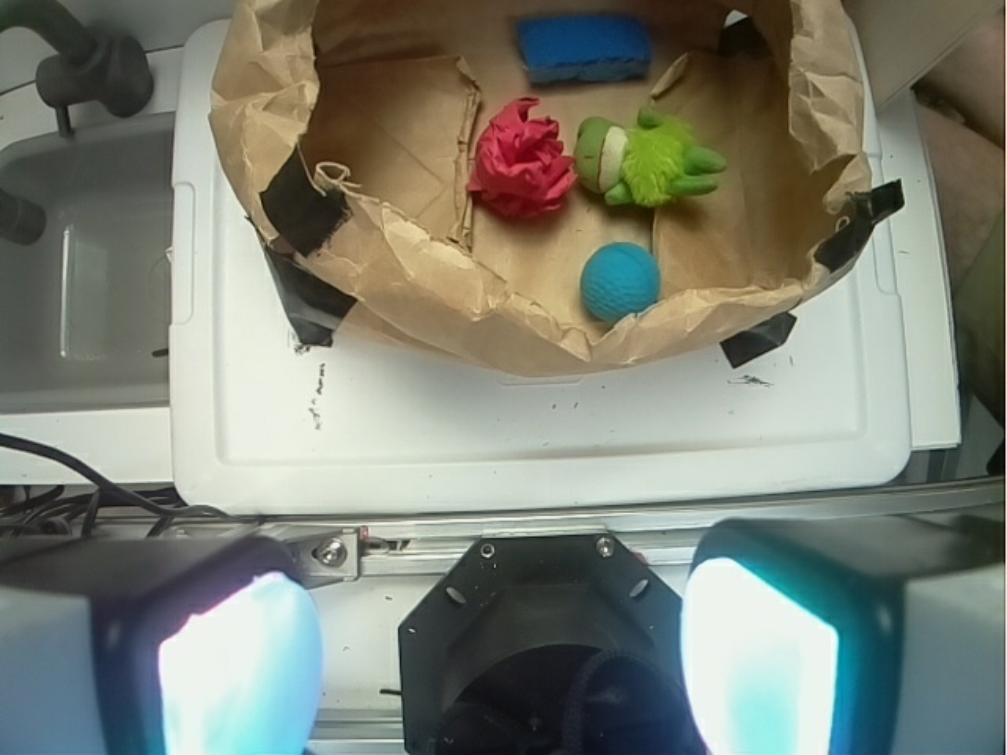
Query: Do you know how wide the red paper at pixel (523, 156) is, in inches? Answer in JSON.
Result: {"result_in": 2.0}
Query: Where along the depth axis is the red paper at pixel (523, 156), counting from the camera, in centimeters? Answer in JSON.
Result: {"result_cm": 24.5}
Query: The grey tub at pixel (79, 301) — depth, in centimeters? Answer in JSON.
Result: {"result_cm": 36.7}
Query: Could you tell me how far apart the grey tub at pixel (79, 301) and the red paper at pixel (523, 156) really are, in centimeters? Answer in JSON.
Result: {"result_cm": 34.4}
